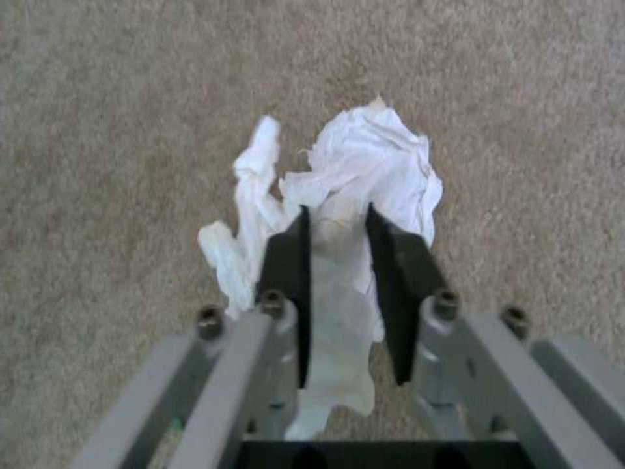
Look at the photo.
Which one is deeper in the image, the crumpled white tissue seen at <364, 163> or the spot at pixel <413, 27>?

The spot at pixel <413, 27>.

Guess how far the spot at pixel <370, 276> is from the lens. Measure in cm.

13.0 centimetres.

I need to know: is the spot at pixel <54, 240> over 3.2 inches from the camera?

Yes.

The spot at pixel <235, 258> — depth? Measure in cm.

14.0 centimetres.

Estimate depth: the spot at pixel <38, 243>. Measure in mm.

160 millimetres.

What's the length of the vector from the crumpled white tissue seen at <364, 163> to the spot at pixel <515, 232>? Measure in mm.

74 millimetres.

